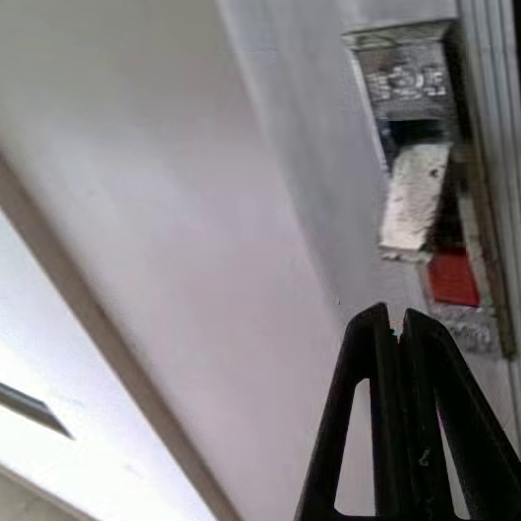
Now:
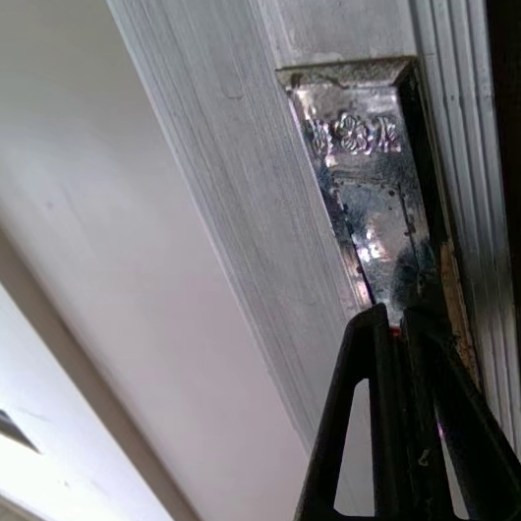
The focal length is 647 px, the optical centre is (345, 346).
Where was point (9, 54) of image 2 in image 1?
[60, 49]
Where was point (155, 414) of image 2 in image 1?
[188, 396]
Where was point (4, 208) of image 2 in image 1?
[48, 198]
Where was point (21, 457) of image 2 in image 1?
[53, 444]
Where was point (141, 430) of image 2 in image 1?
[173, 412]
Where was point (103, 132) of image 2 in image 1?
[148, 121]
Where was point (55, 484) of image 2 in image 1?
[87, 469]
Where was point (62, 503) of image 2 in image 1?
[93, 489]
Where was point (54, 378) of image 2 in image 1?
[91, 362]
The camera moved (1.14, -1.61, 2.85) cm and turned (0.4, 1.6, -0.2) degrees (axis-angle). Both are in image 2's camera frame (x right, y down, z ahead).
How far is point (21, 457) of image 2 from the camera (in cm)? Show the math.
In image 1: (53, 444)
Lens distortion: small
Corrected for the turn = (53, 444) rotated by (-0.4, -1.6, 0.2) degrees = (30, 449)
Disparity in x = 30 - 21 = 9 px, too small to triangulate
Estimated depth: about 150.9 cm
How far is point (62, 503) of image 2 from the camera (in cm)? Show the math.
In image 1: (93, 489)
Lens distortion: small
Corrected for the turn = (93, 489) rotated by (-0.4, -1.6, 0.2) degrees = (71, 494)
Disparity in x = 71 - 62 = 9 px, too small to triangulate
Estimated depth: about 157.6 cm
